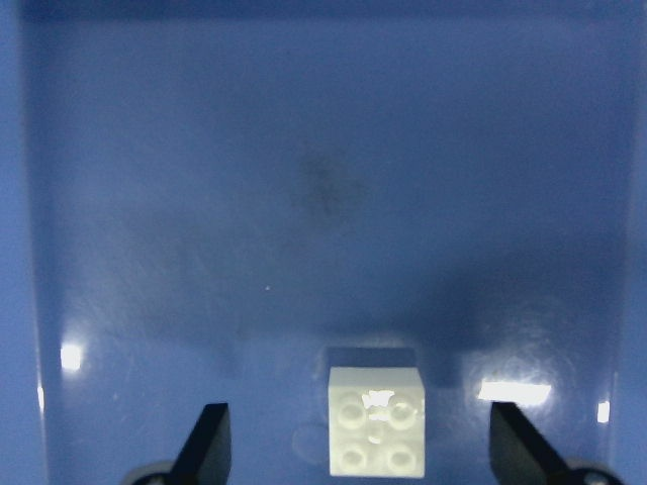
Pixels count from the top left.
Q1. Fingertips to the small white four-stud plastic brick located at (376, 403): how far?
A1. 1.5cm

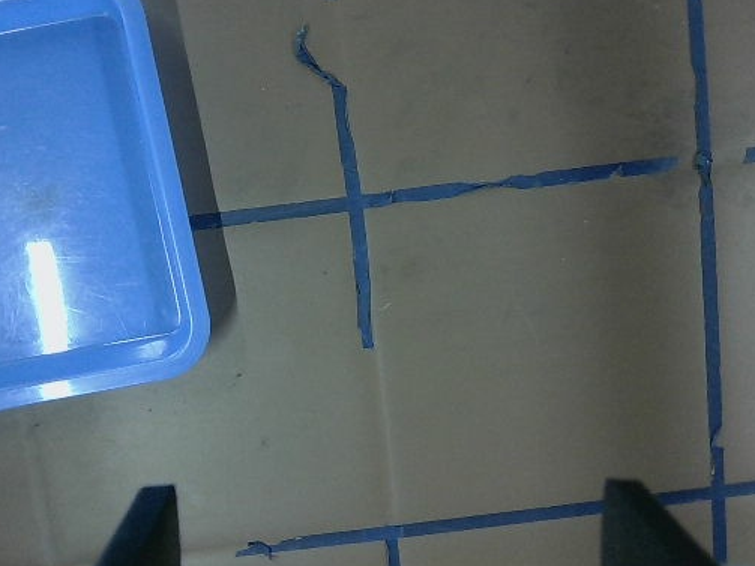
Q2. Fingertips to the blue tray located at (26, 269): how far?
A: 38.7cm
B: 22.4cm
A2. A: 38.7cm

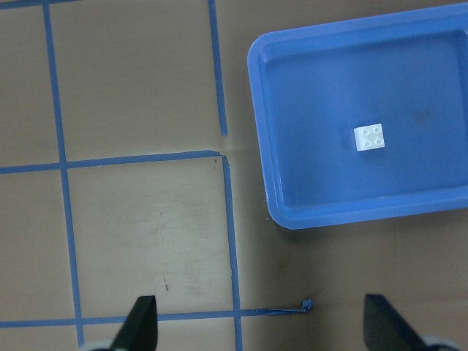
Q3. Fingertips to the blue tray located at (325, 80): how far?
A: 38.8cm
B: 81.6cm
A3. A: 38.8cm

